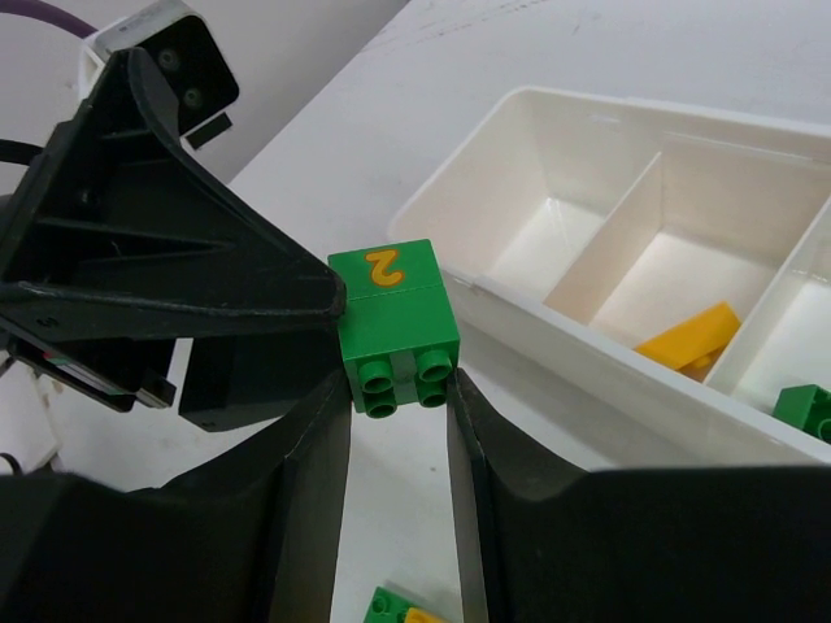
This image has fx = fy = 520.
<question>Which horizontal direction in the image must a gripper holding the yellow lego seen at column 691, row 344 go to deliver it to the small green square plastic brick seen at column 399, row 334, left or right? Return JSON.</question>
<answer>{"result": "left"}</answer>
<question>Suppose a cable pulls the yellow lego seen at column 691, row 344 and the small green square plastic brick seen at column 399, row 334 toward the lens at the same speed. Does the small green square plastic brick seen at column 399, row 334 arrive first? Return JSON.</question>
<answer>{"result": "yes"}</answer>
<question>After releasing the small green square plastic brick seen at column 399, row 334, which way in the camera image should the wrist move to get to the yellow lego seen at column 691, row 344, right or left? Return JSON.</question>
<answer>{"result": "right"}</answer>
